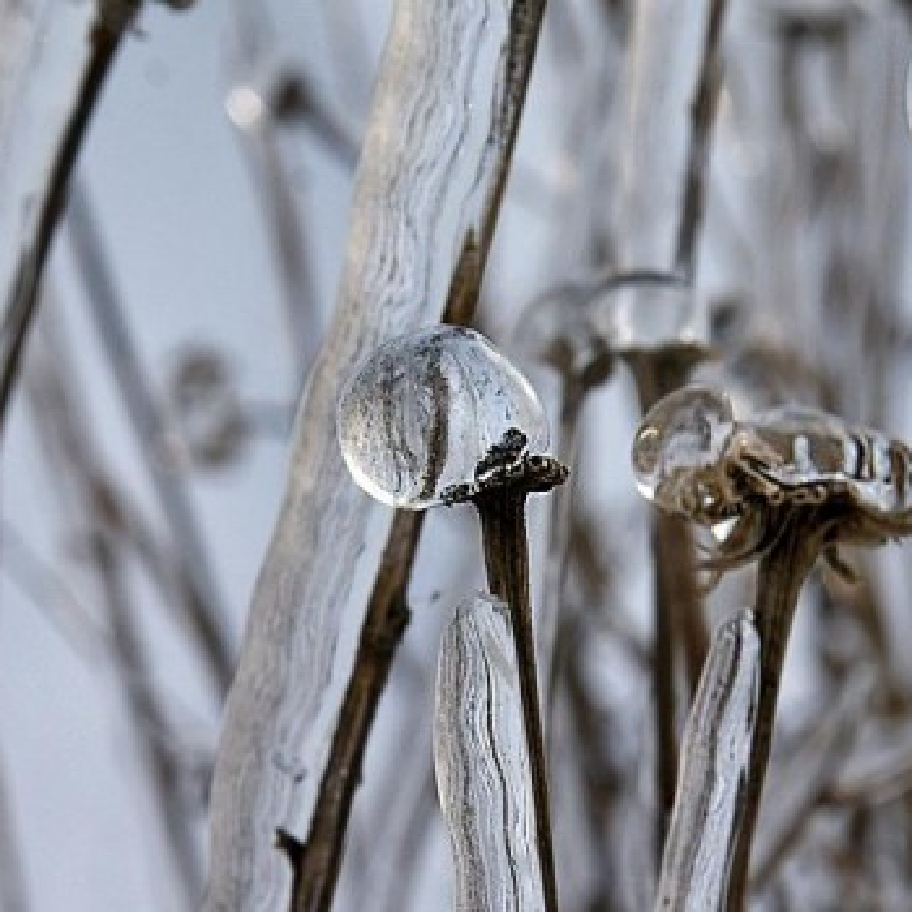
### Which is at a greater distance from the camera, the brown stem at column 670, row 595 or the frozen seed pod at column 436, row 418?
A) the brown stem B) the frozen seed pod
A

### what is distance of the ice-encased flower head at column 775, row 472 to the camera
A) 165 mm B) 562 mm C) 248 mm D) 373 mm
C

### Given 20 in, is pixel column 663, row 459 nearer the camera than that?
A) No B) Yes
B

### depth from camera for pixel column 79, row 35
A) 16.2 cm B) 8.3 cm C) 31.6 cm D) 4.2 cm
C

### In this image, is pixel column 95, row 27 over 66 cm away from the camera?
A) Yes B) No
B

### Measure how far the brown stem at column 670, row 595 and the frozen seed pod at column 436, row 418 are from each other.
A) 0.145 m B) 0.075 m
B

